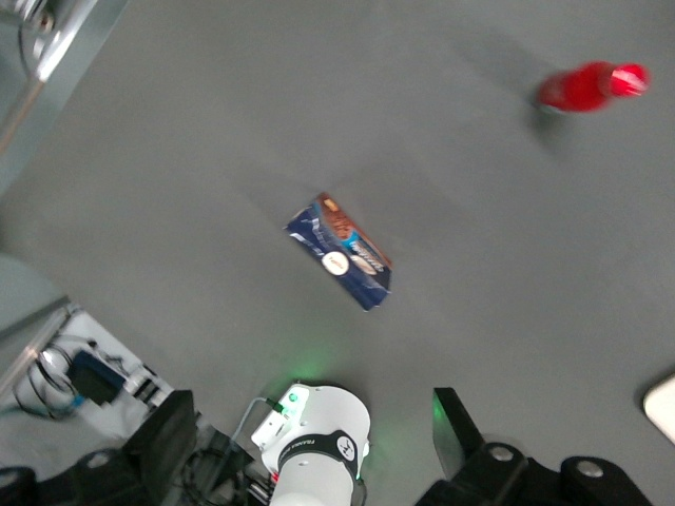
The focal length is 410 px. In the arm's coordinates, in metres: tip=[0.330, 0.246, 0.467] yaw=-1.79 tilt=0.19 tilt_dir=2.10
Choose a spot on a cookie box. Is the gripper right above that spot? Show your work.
Cookie box: at (340, 250)
Going straight down, the gripper lands at: (371, 208)
Gap right in the picture ≈ -0.029 m
Gap up in the picture ≈ -0.027 m
Picture right, in the arm's axes = (cos(yaw), sin(yaw)) = (cos(-1.79), sin(-1.79)) = (-0.217, -0.976)
Picture up, in the arm's axes = (-sin(yaw), cos(yaw)) = (0.976, -0.217)
Move = gap right × picture right + gap up × picture up = -0.029 × (-0.217, -0.976) + (-0.027) × (0.976, -0.217) = (-0.020, 0.034) m
Goal = tip + move = (0.330, 0.246) + (-0.020, 0.034) = (0.310, 0.280) m
Distance to move = √((-0.020)² + 0.034²) = 0.039 m
Lined up (within 0.02 m)? 0.039 ≥ 0.02, so no
